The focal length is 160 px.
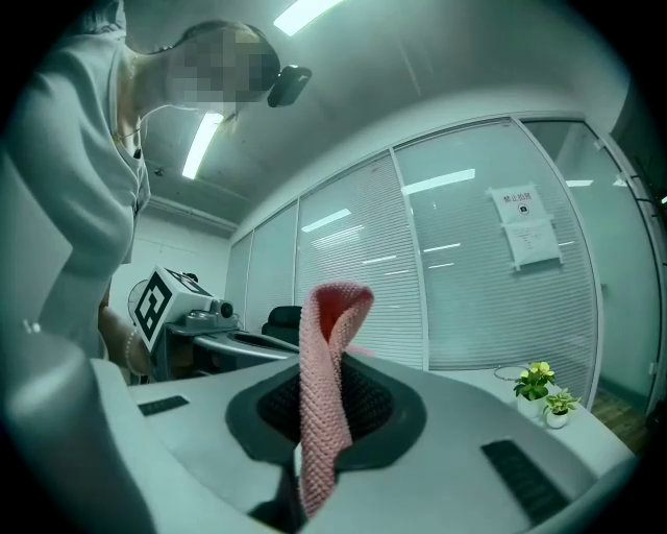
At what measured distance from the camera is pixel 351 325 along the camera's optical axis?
3.73 inches

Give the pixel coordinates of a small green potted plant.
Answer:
(541, 392)

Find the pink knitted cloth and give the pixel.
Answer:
(326, 406)

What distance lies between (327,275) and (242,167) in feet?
7.955

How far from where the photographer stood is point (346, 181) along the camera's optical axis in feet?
4.216

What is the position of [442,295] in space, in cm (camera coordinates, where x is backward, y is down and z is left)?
(-74.2, 13.5, -58.4)

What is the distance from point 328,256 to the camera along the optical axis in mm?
1245

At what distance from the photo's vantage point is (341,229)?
3.994 feet

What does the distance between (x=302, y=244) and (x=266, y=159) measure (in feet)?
5.837

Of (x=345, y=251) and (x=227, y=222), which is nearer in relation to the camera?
(x=345, y=251)

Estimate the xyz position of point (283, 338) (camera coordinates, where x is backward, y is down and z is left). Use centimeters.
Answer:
(-113.3, 52.7, 38.6)

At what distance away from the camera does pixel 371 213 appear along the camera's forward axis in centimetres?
108.3

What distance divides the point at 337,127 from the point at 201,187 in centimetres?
261.7

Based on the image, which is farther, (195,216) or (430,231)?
(195,216)

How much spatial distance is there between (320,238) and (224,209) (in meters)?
2.682

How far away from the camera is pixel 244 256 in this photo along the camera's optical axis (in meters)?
2.254

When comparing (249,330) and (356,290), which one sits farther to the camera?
(249,330)

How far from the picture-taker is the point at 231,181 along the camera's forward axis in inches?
90.70

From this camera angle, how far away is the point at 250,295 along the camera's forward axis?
190.4 cm
